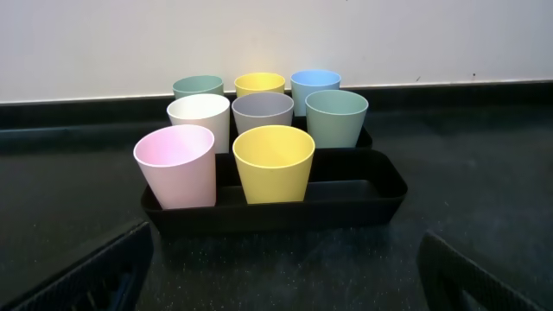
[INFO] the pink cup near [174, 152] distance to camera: 30.0 cm
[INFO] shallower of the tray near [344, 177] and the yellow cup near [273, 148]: the yellow cup
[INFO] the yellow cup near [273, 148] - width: 6.5 cm
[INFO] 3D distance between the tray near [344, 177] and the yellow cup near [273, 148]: 11.0 cm
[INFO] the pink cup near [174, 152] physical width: 6.7 cm
